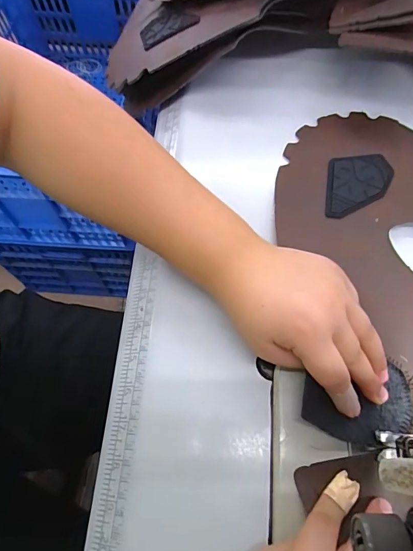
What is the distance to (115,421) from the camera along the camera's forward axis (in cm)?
30.7

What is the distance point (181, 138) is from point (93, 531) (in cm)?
35.4

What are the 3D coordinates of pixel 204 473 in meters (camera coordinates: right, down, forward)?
(0.001, 0.136, 0.280)

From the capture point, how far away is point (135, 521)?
10.66 inches

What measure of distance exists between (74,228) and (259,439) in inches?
23.71

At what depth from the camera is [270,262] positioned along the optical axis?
27.8 cm

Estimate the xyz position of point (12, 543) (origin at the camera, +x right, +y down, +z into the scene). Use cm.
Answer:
(-21.5, 30.0, 46.8)

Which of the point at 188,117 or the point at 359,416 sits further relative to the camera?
the point at 188,117

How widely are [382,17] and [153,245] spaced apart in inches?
11.34

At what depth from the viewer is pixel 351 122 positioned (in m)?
0.39

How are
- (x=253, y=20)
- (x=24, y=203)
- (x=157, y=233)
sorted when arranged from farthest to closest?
(x=24, y=203) → (x=253, y=20) → (x=157, y=233)

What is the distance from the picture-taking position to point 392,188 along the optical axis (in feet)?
1.14

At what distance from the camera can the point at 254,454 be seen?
0.28 metres

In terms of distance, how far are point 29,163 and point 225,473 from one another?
9.95 inches

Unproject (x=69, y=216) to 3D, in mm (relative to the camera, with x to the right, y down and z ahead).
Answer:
(-243, -108, 737)

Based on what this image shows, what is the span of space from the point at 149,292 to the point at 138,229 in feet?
0.22

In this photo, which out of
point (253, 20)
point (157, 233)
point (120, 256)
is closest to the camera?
point (157, 233)

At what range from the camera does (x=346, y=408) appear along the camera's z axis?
10.68 inches

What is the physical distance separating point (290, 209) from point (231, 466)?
8.29 inches

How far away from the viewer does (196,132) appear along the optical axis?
1.359ft

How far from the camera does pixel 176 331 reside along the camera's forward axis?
317 millimetres

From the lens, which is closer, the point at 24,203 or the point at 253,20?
the point at 253,20
